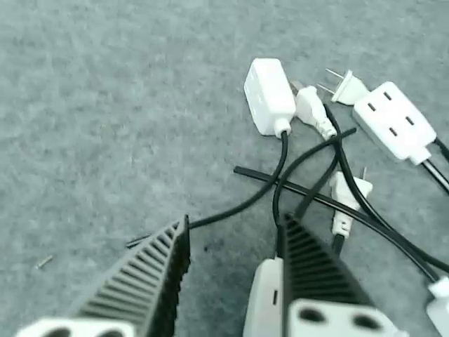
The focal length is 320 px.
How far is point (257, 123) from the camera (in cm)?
18.2
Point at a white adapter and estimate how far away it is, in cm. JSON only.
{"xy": [268, 95], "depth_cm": 16.9}
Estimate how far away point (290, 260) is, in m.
0.092
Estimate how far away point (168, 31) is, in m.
0.198
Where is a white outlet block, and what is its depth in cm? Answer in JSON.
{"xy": [394, 121], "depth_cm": 17.5}
